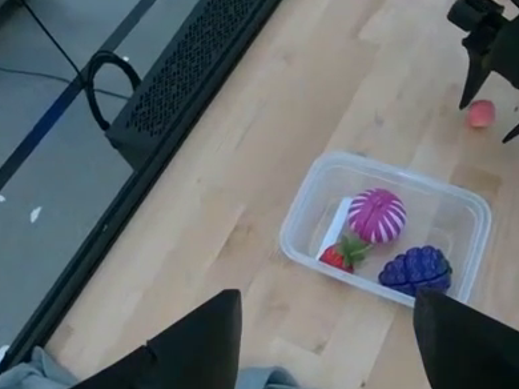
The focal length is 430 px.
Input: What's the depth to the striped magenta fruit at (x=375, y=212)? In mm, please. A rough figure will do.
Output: 406
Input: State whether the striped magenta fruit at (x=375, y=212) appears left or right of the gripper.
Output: right
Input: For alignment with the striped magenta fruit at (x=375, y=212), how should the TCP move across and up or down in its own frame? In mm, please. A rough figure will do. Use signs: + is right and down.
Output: (67, 61)
